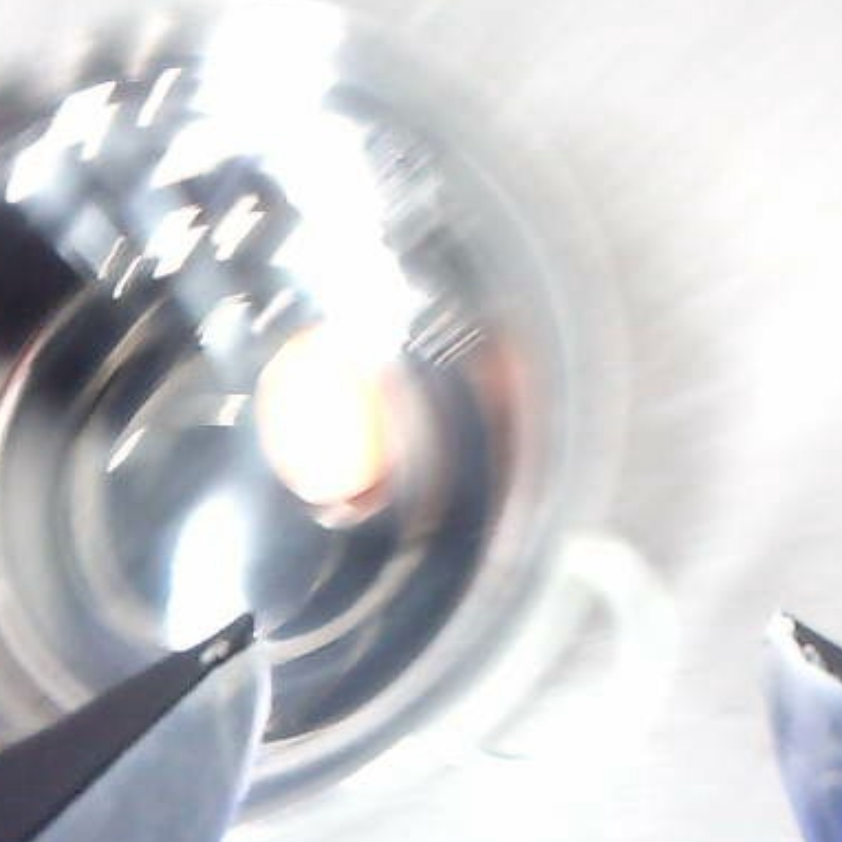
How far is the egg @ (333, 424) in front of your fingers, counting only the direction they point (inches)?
Approximately 9.8 inches.
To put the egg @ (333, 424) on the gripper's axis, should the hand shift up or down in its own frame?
Down.
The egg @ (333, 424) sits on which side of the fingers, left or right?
Left.
